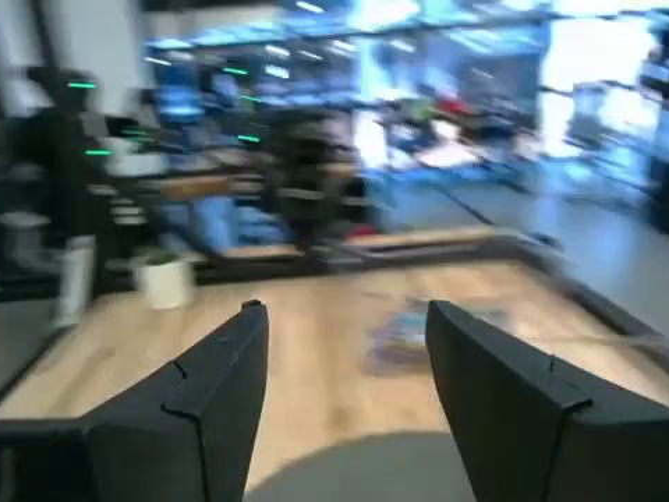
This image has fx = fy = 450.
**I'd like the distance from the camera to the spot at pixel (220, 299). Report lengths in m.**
That's 0.725 meters.

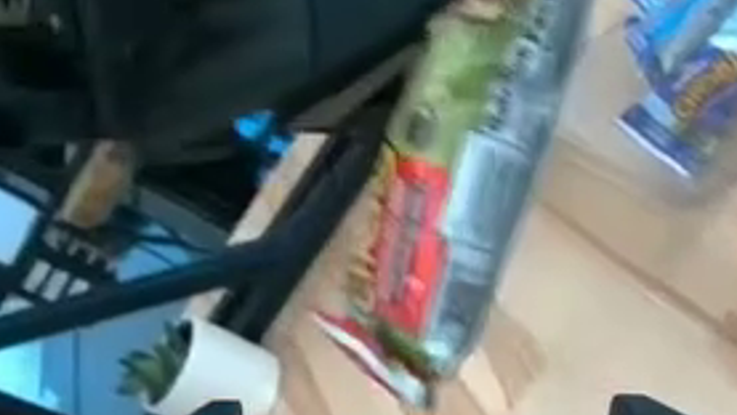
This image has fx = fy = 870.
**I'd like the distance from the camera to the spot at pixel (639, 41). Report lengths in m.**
That's 0.455 meters.

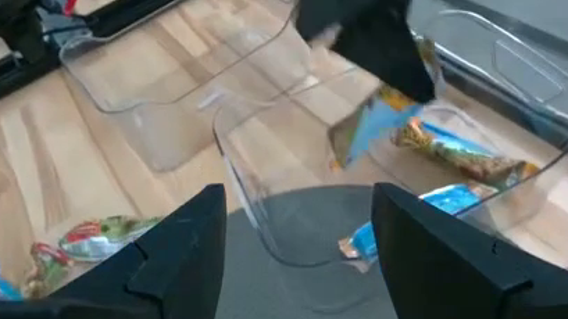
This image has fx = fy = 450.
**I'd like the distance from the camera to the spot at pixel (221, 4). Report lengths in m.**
That's 0.681 meters.

